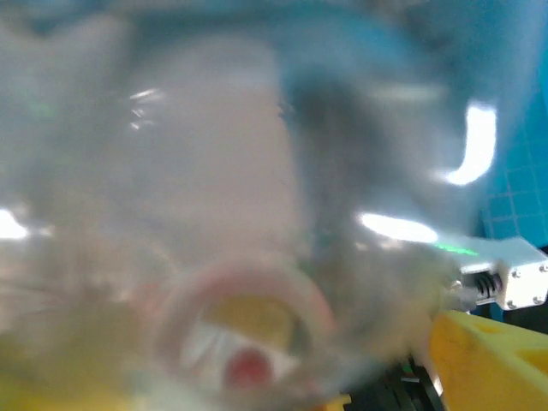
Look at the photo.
- What is the distance between the camera and the surface at (530,370)?
- approx. 2.4 inches
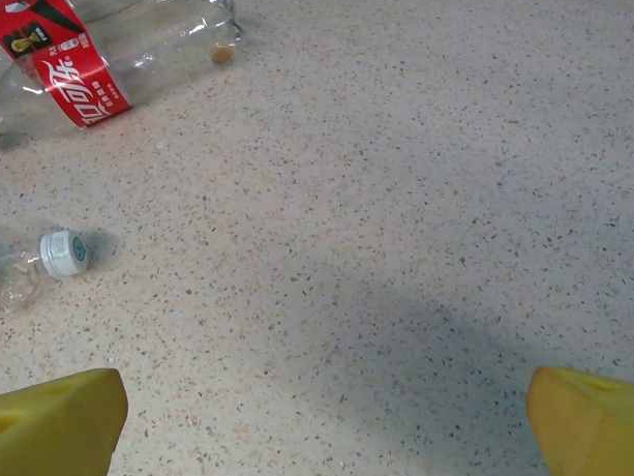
- What is the distance between the camera and the surface at (69,222)?
- approx. 12.1 inches
